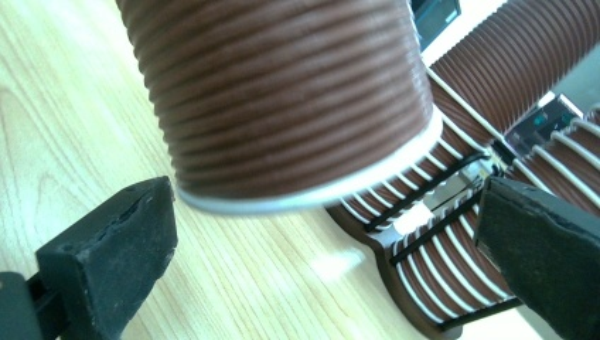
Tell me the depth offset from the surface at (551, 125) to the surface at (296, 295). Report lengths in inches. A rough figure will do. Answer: -55
